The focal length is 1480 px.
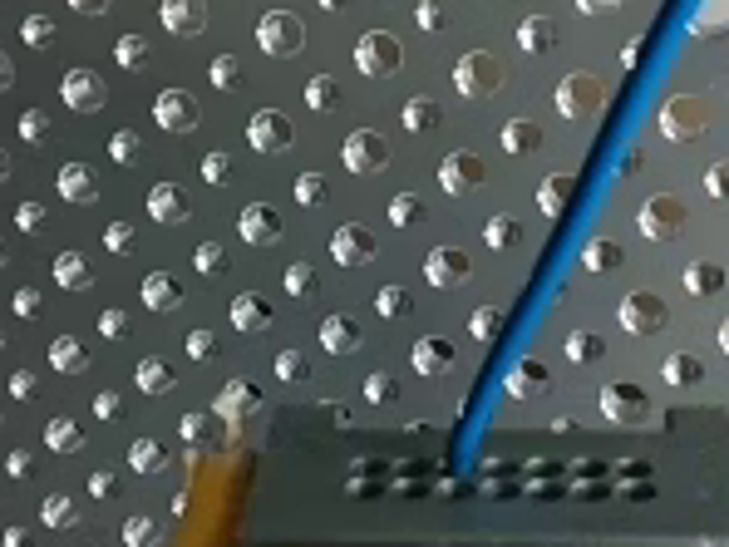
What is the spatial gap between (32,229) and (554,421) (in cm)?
11.9

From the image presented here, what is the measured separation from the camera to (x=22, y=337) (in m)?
0.33

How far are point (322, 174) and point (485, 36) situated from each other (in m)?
0.04

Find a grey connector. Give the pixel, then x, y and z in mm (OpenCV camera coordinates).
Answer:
(504, 505), at (12, 19, 121)

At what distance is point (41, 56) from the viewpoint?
1.009ft

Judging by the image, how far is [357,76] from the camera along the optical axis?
0.29 meters

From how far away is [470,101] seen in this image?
0.935 feet

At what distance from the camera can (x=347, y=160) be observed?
11.68 inches

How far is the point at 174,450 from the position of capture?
0.33 metres

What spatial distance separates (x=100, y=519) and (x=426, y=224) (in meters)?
0.11

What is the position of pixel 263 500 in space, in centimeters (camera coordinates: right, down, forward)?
(-0.8, 1.9, 12.4)

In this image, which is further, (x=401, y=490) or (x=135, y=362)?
(x=135, y=362)

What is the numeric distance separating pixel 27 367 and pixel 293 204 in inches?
2.99

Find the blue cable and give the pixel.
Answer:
(662, 66)

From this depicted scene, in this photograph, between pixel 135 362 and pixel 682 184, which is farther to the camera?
pixel 135 362

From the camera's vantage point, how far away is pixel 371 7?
28.4 cm

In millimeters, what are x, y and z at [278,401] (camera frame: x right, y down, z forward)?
(-18, 28, 320)

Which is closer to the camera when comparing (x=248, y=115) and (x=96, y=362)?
(x=248, y=115)

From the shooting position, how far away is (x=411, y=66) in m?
0.29
